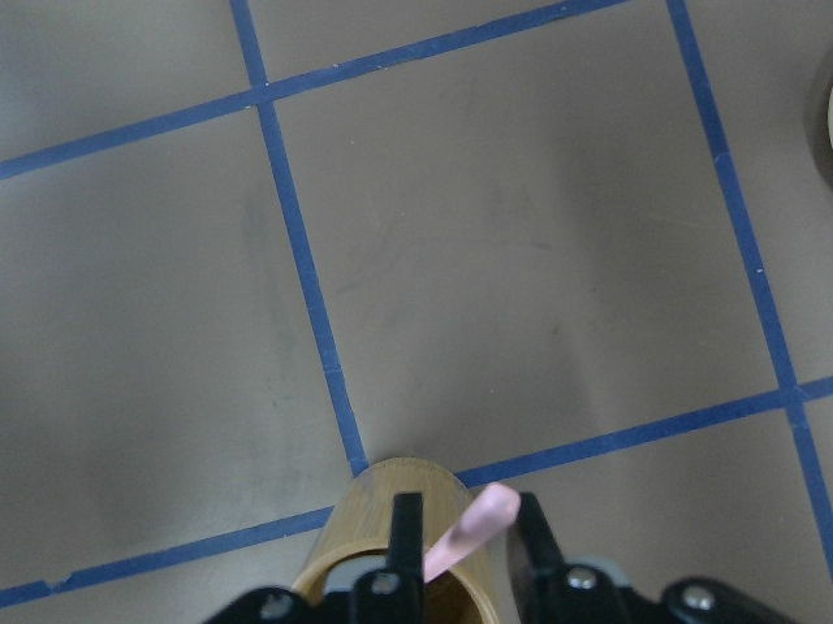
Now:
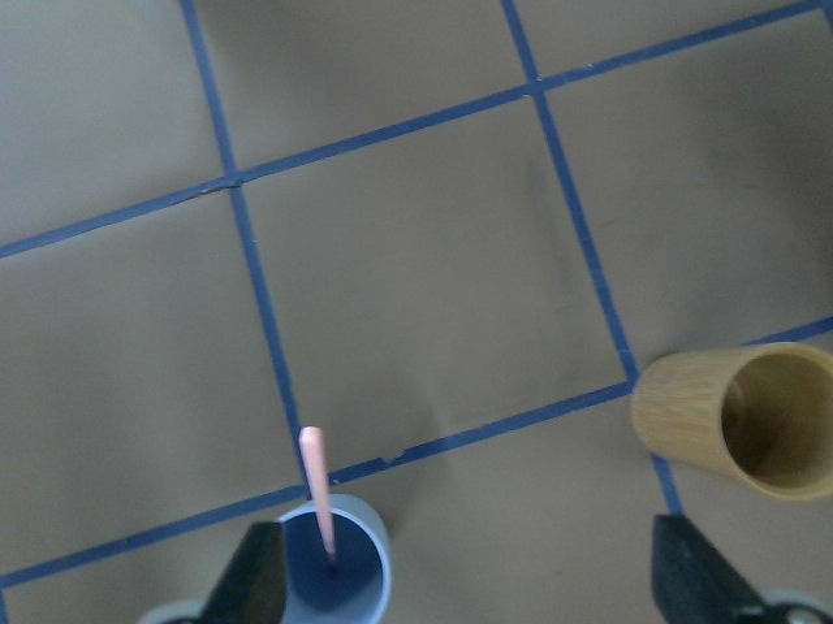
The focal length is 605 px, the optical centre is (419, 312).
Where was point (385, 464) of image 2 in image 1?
[48, 589]
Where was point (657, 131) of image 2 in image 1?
[421, 163]
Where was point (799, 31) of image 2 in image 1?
[629, 22]
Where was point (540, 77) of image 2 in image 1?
[270, 82]
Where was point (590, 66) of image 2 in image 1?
[336, 69]
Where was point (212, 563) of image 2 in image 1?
out of view
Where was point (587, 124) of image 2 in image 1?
[327, 150]
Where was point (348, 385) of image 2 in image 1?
[8, 488]
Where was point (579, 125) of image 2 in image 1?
[317, 151]
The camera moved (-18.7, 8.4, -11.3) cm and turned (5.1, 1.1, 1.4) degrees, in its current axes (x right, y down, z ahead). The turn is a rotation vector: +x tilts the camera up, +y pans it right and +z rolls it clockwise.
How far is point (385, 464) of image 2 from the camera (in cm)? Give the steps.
Same point in image 1: (48, 589)
Lens distortion: small
With the camera's turn undone = (48, 589) rotated by (-5.1, -1.1, -1.4) degrees = (22, 671)
Disparity in x = 22 − 385 = -363 px
Pixels from centre = 22 − 419 = -397 px
Depth = (focal length × move right − pixels from centre × move ahead) ÷ disparity = (605 × (-18.7) − (-397) × (-11.3)) ÷ (-363) = (-11313.5 − 4486.1) ÷ (-363) = -15799.6 ÷ (-363) = 43.5 cm
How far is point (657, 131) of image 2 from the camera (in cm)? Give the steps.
Same point in image 1: (421, 163)
Lens distortion: small
With the camera's turn undone = (421, 163) rotated by (-5.1, -1.1, -1.4) degrees = (407, 219)
Disparity in x = 407 − 657 = -250 px
Pixels from centre = 407 − 419 = -12 px
Depth = (focal length × move right − pixels from centre × move ahead) ÷ disparity = (605 × (-18.7) − (-12) × (-11.3)) ÷ (-250) = (-11313.5 − 135.6) ÷ (-250) = -11449.1 ÷ (-250) = 45.8 cm
